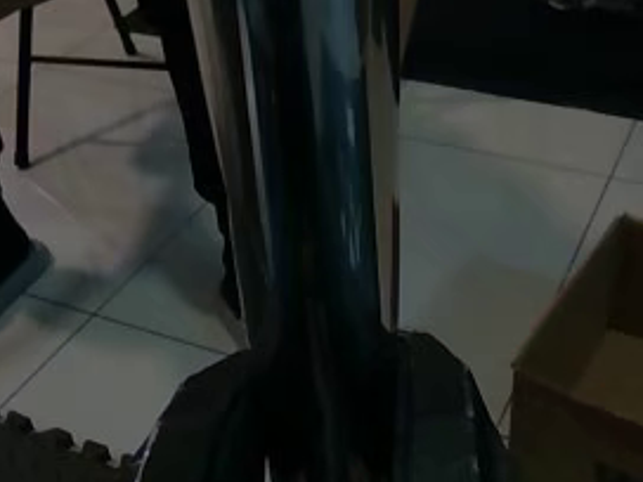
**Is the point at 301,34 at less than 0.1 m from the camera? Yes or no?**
yes

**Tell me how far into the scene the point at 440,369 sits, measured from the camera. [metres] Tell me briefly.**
About 0.092 m.

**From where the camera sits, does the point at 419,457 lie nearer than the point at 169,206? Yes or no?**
yes

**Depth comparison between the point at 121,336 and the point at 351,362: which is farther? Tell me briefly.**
It would be the point at 121,336.

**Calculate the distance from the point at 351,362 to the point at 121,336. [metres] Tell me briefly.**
Approximately 1.086 m.

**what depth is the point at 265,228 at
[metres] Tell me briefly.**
I'd say 0.091 m.

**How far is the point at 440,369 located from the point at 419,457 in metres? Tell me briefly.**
Roughly 0.017 m.

